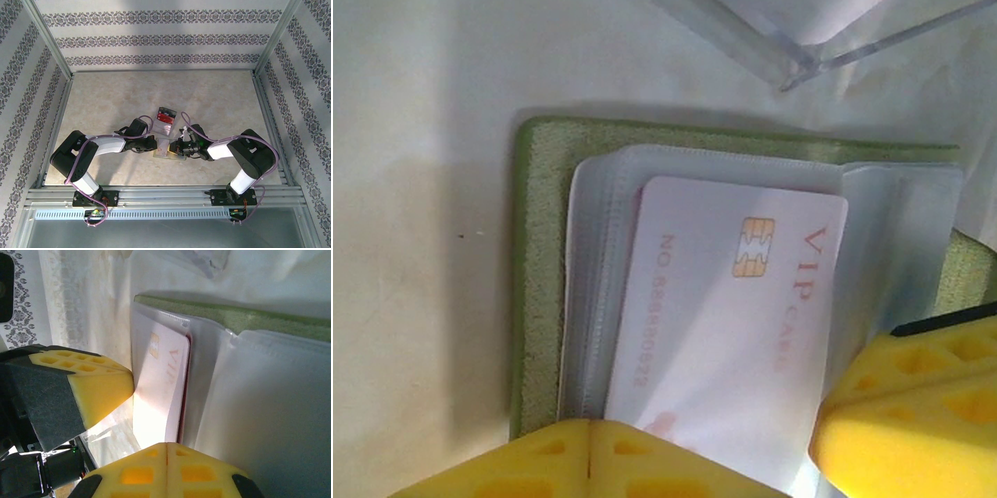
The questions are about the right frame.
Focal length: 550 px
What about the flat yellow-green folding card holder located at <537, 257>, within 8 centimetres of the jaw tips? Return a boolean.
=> True
